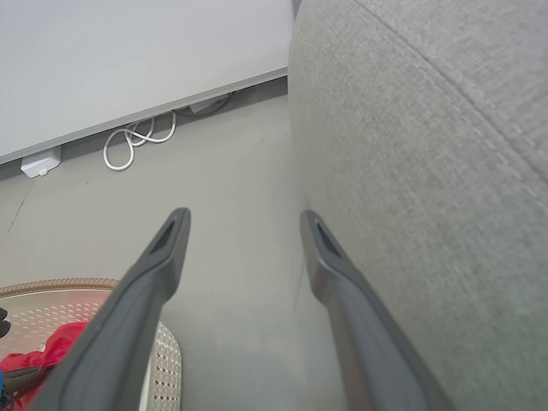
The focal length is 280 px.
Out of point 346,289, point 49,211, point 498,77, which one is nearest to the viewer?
point 346,289

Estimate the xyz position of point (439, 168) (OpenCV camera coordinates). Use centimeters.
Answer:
(6.3, -1.4, 11.3)

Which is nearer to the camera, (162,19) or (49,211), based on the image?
(162,19)

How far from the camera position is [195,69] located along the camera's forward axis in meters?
0.573

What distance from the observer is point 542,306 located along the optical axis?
3.18 inches

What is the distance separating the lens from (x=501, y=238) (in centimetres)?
9.2

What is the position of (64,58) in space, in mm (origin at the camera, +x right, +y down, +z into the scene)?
(-402, -284, 487)

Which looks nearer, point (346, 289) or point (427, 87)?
point (346, 289)

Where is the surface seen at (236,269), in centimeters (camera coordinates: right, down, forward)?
(-6.3, 10.4, 44.9)

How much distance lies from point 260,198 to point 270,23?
347mm

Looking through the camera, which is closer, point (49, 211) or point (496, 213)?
point (496, 213)

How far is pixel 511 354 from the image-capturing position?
0.282ft

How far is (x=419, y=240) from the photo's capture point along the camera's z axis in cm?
12.0

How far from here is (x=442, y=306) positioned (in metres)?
0.109

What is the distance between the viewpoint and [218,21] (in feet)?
1.688

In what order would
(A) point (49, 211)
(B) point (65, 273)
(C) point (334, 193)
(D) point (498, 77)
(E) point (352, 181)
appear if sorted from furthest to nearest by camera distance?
(A) point (49, 211) > (B) point (65, 273) > (C) point (334, 193) > (E) point (352, 181) > (D) point (498, 77)

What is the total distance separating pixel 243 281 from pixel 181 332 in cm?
11.7

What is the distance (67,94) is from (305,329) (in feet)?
2.120

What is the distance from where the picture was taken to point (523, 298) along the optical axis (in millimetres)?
85

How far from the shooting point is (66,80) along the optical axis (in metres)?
0.519

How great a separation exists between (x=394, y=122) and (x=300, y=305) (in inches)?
12.84

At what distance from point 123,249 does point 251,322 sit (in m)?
0.284

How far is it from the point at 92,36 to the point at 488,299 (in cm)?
65.1
